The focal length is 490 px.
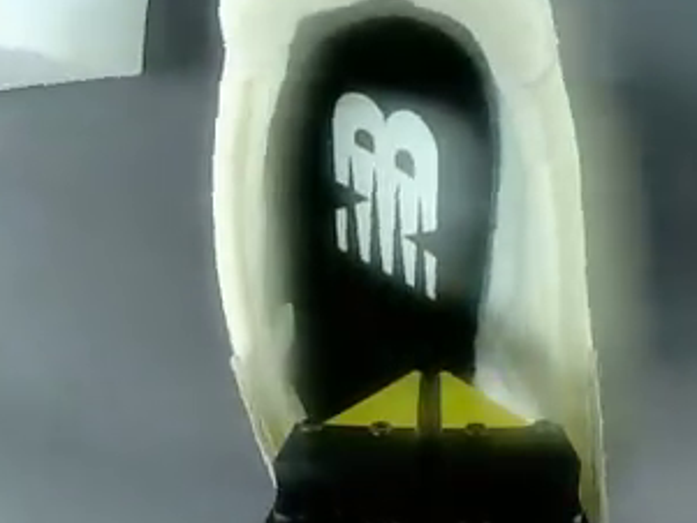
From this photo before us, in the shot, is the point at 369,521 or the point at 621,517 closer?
the point at 369,521

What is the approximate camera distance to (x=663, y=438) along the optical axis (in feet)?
0.656

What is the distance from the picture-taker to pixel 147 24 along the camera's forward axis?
0.162 m

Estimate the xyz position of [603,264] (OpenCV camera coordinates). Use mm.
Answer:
(100, 4, 176)

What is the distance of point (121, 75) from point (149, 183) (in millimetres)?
44

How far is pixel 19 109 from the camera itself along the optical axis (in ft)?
0.574

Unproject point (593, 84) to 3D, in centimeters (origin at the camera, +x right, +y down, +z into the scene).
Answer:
(9.0, -6.5, 15.7)

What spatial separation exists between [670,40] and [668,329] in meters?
0.127

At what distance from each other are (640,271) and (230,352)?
0.564ft

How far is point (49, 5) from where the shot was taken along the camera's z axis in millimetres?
105

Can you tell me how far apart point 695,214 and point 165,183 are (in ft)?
0.710

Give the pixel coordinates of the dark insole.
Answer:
(380, 193)

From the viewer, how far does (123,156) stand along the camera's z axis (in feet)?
0.580

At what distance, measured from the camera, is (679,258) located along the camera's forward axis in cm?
17.3

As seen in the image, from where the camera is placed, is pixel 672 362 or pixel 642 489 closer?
pixel 672 362

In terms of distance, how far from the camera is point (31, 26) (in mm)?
100

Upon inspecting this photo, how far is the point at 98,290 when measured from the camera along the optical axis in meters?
0.194

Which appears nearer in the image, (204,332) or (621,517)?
(204,332)
